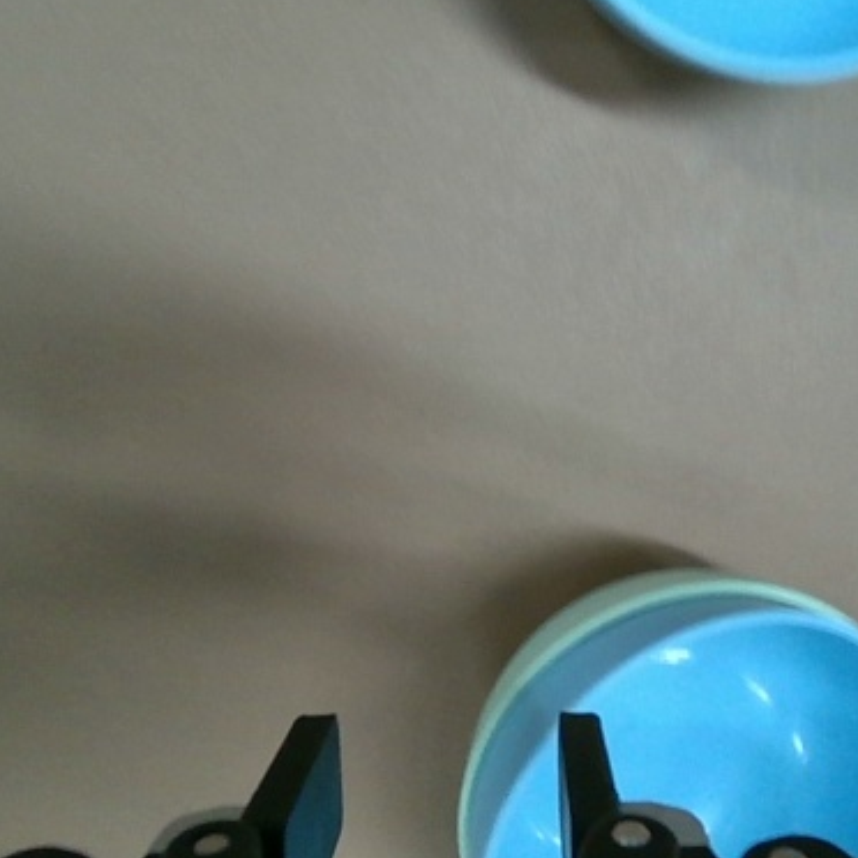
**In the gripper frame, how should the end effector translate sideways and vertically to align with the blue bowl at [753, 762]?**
right by 8.9 cm, down by 5.6 cm

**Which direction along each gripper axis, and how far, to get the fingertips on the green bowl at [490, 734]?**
right by 0.6 cm, down by 2.7 cm, forward by 7.3 cm

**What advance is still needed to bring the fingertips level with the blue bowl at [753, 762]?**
11.5 cm

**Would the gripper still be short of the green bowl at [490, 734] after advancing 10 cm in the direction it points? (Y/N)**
N

